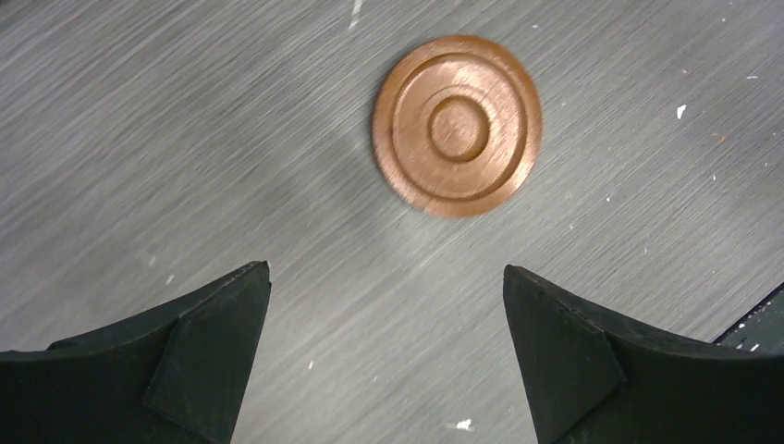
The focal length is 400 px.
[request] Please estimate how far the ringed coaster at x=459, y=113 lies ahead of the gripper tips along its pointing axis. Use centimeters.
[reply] 12.8 cm
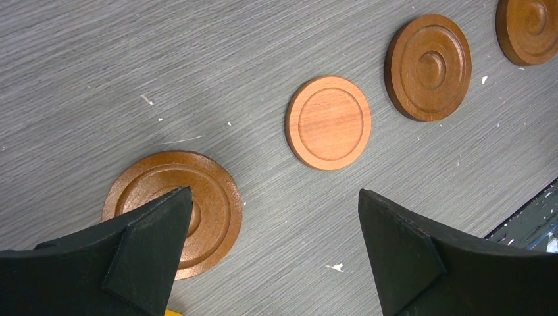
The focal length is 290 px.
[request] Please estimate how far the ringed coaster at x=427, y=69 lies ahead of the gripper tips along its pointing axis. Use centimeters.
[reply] 18.3 cm
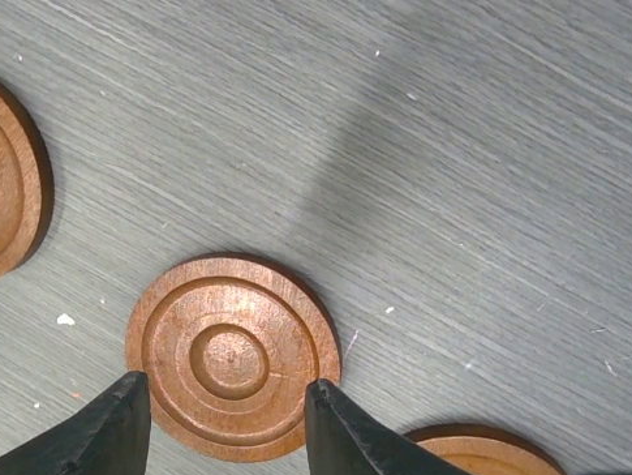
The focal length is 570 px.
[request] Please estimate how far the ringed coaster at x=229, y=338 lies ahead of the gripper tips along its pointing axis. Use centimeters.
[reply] 8.9 cm
